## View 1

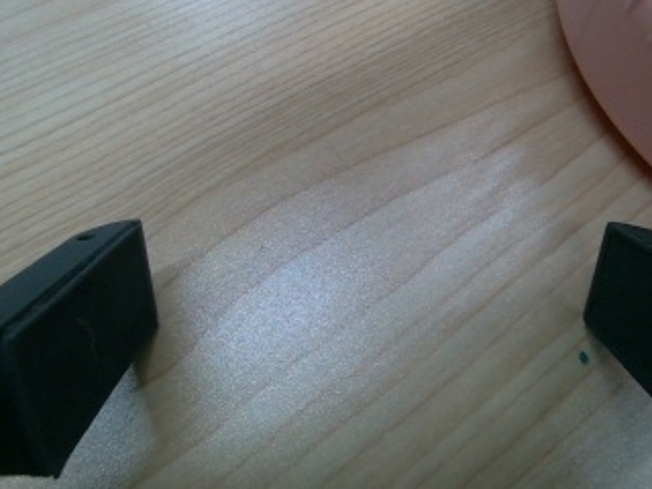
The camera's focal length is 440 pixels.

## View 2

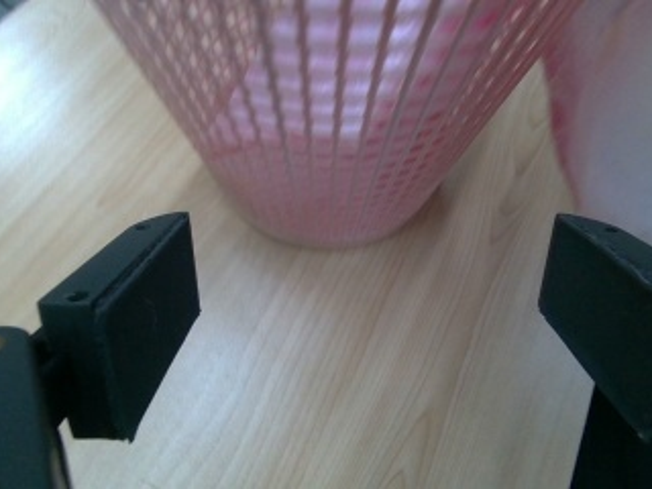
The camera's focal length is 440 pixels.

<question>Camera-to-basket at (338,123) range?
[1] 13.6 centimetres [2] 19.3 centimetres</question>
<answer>[2]</answer>
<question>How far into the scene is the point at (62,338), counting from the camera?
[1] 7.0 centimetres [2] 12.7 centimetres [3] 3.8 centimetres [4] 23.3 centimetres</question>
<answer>[1]</answer>
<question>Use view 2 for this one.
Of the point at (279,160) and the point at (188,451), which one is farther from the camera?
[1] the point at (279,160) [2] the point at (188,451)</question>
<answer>[2]</answer>
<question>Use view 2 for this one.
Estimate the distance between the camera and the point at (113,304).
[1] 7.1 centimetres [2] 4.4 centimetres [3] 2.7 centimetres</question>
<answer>[1]</answer>
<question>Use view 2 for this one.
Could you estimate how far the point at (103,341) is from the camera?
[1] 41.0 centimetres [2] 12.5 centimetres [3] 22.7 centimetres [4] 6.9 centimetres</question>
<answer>[4]</answer>
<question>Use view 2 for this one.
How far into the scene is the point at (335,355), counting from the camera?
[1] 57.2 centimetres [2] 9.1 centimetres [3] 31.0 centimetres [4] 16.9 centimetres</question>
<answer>[3]</answer>
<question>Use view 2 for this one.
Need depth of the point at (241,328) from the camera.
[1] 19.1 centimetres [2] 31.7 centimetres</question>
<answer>[2]</answer>
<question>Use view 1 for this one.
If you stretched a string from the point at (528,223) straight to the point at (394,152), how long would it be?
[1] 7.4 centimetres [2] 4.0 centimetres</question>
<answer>[2]</answer>
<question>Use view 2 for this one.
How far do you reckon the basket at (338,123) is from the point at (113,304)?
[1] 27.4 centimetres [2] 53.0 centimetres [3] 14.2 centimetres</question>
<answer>[3]</answer>
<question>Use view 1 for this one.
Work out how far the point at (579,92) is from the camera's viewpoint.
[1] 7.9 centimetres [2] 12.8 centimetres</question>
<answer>[2]</answer>
